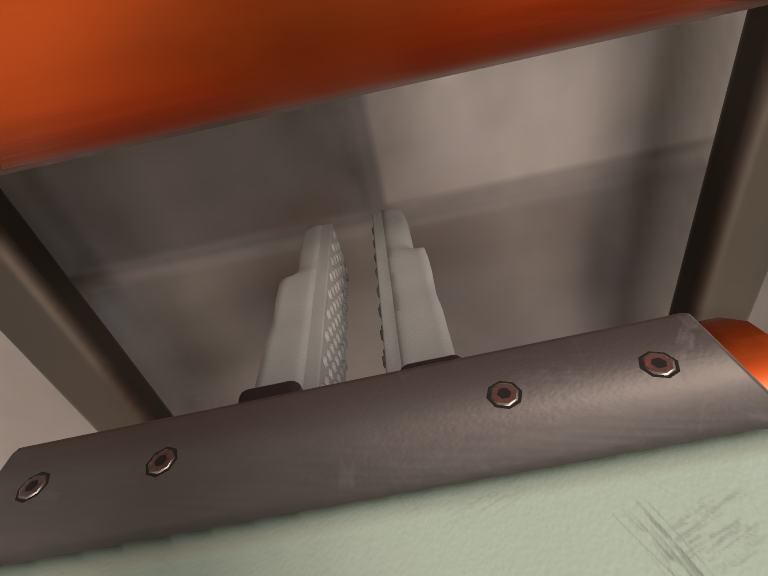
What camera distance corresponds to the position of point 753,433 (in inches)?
1.90

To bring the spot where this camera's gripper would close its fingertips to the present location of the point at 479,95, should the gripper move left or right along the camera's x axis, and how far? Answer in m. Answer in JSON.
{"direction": "right", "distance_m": 0.047}

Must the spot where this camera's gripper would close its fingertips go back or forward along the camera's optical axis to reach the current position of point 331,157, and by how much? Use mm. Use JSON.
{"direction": "forward", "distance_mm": 31}

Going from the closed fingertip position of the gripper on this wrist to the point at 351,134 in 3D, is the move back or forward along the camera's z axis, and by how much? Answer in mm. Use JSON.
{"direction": "forward", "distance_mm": 26}

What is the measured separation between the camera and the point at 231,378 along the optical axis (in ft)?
0.834

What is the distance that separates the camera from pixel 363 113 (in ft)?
0.569

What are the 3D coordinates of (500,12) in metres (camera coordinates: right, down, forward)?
(0.017, -0.040, 0.063)

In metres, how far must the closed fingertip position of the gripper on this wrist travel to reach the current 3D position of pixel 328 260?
0.028

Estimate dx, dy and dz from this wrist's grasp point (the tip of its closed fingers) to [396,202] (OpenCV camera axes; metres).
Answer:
(0.014, -0.023, 0.045)

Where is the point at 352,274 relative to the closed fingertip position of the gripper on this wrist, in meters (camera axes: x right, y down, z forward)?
(-0.007, 0.009, 0.066)

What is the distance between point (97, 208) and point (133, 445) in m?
0.160

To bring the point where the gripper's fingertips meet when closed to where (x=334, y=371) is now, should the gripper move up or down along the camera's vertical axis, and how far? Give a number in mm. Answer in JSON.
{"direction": "down", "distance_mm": 36}

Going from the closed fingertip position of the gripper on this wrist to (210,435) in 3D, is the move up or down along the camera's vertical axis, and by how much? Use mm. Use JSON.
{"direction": "down", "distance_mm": 38}

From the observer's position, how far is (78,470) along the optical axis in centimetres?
6.5

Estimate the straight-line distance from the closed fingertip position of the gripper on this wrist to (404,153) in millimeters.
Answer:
55

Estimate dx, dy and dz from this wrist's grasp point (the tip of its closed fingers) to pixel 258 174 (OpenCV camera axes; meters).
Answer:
(-0.045, -0.032, 0.033)

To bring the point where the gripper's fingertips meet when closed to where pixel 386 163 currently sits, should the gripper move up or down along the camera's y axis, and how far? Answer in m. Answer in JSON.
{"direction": "up", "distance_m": 0.038}

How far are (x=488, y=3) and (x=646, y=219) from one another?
189mm

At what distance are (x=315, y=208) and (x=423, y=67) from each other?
129mm

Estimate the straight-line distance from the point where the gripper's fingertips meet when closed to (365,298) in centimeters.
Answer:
7.9
